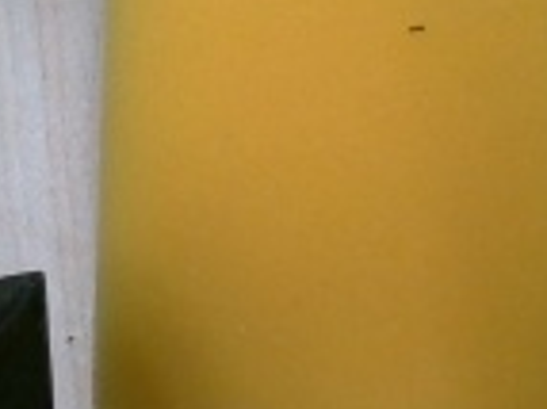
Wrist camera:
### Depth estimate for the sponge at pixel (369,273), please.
Measured from the camera, the sponge at pixel (369,273) is 10.5 centimetres away.

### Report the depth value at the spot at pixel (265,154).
The camera is separated from the spot at pixel (265,154) by 11.0 centimetres.

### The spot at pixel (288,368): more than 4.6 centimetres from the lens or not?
yes

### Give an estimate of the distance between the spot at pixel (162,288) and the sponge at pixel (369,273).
Straight-line distance, the spot at pixel (162,288) to the sponge at pixel (369,273): 2.7 centimetres.

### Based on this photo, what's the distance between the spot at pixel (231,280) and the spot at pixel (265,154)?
The spot at pixel (265,154) lies at a distance from the spot at pixel (231,280) of about 1.7 centimetres.

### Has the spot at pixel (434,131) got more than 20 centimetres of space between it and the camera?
no

